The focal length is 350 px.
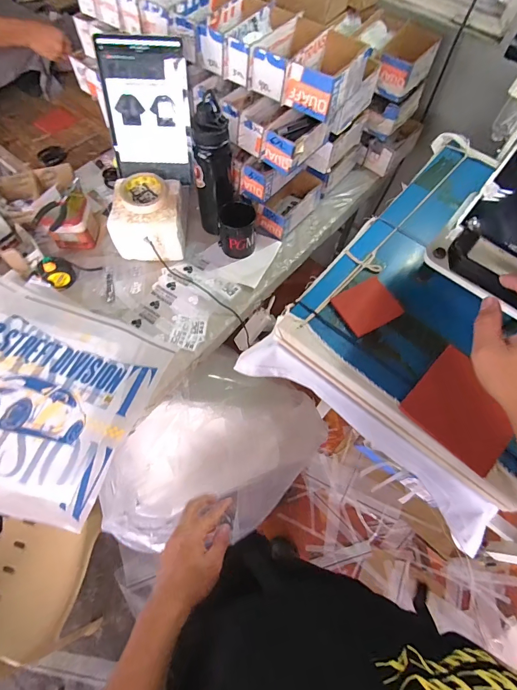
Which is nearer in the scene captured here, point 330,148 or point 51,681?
point 330,148

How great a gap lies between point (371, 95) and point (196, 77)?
396 mm

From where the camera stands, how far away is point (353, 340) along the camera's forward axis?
538mm

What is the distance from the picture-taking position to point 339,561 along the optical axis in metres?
1.213

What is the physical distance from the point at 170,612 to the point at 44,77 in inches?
54.45

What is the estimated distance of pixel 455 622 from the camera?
113.4cm

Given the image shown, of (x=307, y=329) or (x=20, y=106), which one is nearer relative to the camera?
(x=307, y=329)

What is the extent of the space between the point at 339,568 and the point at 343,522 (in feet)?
0.477

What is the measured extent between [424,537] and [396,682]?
3.858 feet

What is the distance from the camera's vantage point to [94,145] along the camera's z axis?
1.005 metres

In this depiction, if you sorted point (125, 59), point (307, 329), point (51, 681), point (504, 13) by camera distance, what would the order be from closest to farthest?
point (307, 329) → point (125, 59) → point (504, 13) → point (51, 681)

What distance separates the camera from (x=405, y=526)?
1.252 m

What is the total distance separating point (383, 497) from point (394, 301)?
3.171 ft

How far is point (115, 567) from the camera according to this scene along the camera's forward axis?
1205 millimetres

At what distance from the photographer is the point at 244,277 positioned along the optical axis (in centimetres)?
79.3

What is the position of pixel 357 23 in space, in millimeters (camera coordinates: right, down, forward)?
(242, -786, 863)

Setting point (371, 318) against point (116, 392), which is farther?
point (116, 392)

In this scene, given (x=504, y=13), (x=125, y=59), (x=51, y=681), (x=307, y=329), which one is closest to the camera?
(x=307, y=329)

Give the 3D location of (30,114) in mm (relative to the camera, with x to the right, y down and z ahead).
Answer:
(-701, -708, 1083)

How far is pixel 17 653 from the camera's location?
29.84 inches

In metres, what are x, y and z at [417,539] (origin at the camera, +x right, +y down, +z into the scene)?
(0.559, 0.683, 1.241)

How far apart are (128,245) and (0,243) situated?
0.280 m

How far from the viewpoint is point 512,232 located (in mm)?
367
